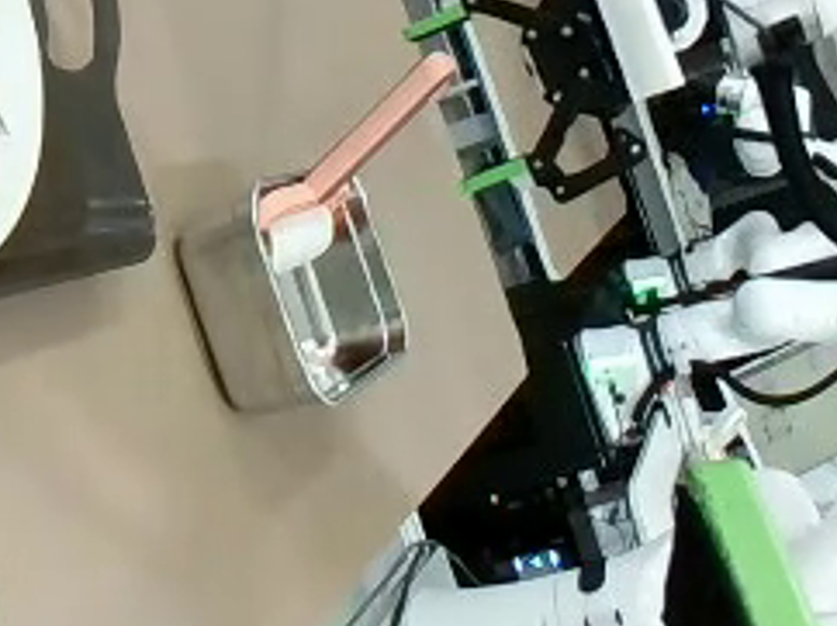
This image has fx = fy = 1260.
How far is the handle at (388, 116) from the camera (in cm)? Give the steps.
Actual size ≈ 10.8 cm
Edge pixels: (312, 193), (449, 56)
Size in pixels = √((449 − 312)² + (193 − 56)²) = 194 px
Depth = focal length × actual size / size in pixels = 1260 × 10.8 / 194 = 70.1 cm
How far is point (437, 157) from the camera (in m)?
1.21
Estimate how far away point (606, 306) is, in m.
2.38
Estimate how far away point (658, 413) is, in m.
2.27
